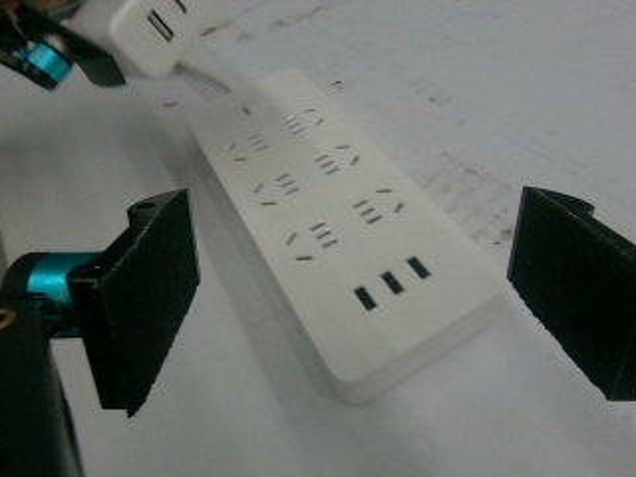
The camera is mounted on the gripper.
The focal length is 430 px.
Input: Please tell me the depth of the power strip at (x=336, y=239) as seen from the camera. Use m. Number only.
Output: 0.208
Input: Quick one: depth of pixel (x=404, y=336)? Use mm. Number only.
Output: 174
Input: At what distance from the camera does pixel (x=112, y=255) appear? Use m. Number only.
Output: 0.079
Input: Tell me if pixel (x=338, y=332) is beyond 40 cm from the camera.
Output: no
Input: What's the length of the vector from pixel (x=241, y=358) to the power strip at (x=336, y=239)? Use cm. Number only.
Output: 7.5
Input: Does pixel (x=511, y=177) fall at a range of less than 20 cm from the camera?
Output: no
